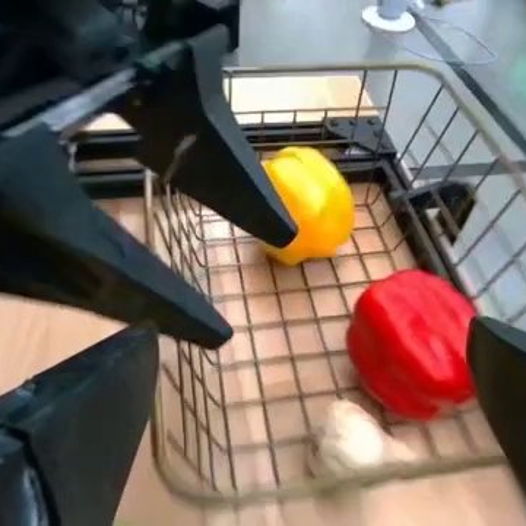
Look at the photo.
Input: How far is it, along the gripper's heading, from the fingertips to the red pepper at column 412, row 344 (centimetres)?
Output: The red pepper at column 412, row 344: 15 cm.
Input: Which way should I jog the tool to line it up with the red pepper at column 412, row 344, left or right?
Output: For the red pepper at column 412, row 344, it's right.
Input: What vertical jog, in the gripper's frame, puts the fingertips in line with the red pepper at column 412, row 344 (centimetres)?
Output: It's 8 cm down in the gripper's frame.
